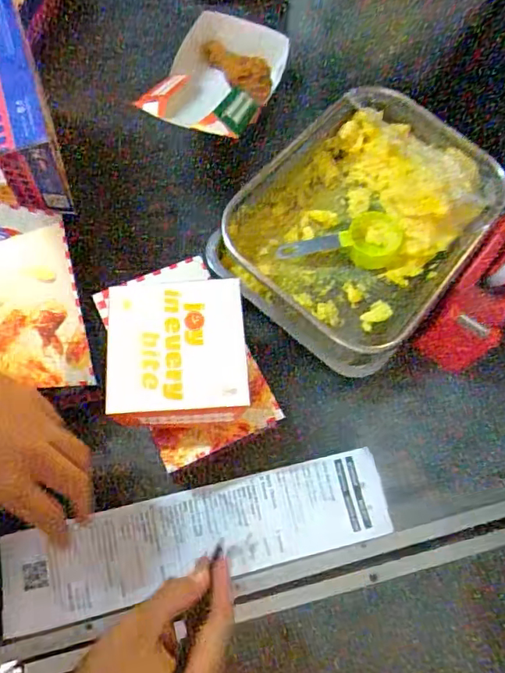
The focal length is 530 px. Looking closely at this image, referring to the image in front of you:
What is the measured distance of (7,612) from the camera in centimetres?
42.2

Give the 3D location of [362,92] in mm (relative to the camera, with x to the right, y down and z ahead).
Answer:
(122, -270, 578)

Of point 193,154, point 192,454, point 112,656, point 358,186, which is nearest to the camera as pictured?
point 112,656

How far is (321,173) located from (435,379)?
25.8 centimetres

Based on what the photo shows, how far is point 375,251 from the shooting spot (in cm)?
57.8

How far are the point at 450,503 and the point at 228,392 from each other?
25.4cm

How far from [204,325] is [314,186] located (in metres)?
0.257

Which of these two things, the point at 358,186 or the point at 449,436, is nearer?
the point at 449,436

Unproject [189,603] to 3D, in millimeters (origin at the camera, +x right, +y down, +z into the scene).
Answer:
(-45, 190, 380)

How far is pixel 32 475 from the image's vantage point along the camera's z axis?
345 mm

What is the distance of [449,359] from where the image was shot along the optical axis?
1.698 ft

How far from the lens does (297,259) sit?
1.850 ft

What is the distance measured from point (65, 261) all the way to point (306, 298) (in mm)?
239

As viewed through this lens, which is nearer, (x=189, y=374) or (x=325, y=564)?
(x=189, y=374)

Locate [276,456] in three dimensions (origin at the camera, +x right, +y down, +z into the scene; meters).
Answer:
(0.023, 0.115, 0.509)

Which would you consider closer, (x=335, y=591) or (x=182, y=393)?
(x=182, y=393)

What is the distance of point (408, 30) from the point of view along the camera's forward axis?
1.722 ft

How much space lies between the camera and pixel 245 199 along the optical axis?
0.528 meters

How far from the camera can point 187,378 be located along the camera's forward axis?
40.5 cm

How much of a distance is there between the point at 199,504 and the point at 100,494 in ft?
0.290

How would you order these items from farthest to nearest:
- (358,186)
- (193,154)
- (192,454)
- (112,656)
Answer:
(358,186) → (193,154) → (192,454) → (112,656)

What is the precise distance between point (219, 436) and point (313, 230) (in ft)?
0.849

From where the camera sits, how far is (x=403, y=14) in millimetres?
507
